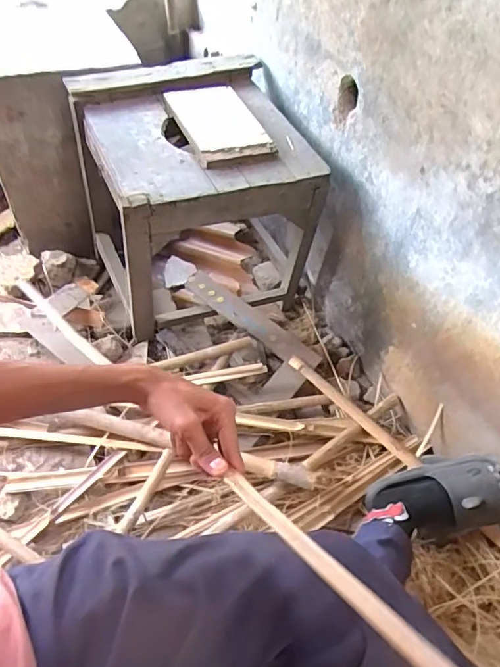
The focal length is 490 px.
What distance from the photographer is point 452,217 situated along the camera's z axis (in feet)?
2.71

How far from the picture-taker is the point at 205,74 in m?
1.13

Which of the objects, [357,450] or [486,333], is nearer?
[486,333]

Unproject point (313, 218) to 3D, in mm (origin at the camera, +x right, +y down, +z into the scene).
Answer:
(137, -249, 1063)

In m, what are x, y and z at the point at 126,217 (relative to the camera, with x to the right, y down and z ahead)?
(-0.228, -0.214, 0.911)

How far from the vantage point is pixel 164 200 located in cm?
89.1

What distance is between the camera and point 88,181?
119.3cm

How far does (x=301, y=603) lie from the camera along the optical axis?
48.1 cm

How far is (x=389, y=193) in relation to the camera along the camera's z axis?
94.4cm

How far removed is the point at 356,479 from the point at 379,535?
0.741ft

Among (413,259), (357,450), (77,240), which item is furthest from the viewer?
(77,240)

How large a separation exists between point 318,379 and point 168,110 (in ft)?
2.22

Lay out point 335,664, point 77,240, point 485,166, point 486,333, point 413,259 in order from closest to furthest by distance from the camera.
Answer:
1. point 335,664
2. point 485,166
3. point 486,333
4. point 413,259
5. point 77,240

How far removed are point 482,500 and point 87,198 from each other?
111.1 cm

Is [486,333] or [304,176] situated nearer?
[486,333]

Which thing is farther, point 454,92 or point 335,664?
point 454,92

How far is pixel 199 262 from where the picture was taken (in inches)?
55.12

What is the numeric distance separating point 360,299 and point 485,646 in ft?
2.28

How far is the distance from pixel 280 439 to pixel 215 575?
554 mm

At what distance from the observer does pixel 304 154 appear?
1.04 m

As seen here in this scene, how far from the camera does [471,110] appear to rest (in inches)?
29.15

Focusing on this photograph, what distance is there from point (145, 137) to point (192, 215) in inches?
8.87

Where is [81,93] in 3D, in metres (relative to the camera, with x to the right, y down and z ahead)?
(-0.375, -0.536, 1.101)
